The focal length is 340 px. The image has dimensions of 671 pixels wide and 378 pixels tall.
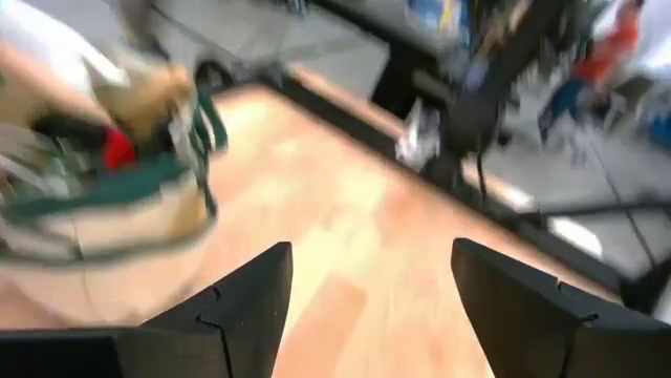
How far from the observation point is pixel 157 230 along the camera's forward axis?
195 mm

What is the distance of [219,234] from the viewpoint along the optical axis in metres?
0.350

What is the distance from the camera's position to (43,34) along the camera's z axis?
208 millimetres

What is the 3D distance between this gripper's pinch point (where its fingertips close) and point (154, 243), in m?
0.143

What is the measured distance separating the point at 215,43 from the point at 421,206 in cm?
288.7

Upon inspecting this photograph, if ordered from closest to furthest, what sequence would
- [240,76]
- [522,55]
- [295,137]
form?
[522,55] → [295,137] → [240,76]

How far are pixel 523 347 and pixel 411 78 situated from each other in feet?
2.859

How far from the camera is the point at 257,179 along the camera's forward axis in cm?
43.5

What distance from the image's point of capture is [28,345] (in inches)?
1.41

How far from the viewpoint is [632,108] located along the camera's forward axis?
3.629 meters

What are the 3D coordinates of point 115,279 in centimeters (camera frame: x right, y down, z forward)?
(-12.8, 5.0, 19.4)

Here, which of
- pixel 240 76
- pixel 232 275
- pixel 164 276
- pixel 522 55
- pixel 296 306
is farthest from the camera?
pixel 240 76

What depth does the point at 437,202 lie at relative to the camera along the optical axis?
56.1cm

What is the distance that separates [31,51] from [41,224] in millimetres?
110

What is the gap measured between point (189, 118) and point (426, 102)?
739mm

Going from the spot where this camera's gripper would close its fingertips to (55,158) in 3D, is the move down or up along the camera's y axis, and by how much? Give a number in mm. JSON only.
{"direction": "up", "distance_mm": 41}

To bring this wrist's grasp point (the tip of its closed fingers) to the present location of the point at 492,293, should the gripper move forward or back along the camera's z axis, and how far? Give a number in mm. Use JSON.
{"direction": "back", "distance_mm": 27}

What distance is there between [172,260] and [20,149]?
111mm

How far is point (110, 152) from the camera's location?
218 millimetres

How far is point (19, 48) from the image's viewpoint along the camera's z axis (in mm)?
191

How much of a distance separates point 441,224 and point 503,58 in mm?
250

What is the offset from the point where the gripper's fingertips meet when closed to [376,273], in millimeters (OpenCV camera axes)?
(34, 74, 281)

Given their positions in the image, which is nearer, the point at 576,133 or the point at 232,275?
the point at 232,275

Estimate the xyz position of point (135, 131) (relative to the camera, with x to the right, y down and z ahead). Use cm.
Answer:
(-13.9, -4.2, 23.1)

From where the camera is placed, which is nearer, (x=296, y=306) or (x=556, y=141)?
(x=296, y=306)

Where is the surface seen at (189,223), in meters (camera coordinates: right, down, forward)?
(-0.093, 0.019, 0.212)

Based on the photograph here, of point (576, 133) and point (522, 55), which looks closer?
point (522, 55)
